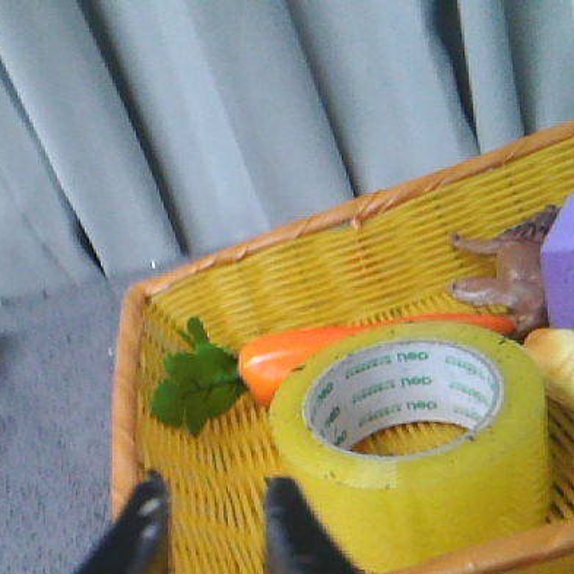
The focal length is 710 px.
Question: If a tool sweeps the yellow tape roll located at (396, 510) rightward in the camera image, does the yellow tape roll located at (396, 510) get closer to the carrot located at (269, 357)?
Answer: no

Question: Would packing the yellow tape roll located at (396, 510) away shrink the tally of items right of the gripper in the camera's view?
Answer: yes

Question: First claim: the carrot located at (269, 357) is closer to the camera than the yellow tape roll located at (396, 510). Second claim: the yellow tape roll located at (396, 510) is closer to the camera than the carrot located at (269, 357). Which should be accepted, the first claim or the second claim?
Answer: the second claim

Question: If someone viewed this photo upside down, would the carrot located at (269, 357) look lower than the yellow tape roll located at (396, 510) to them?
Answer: yes

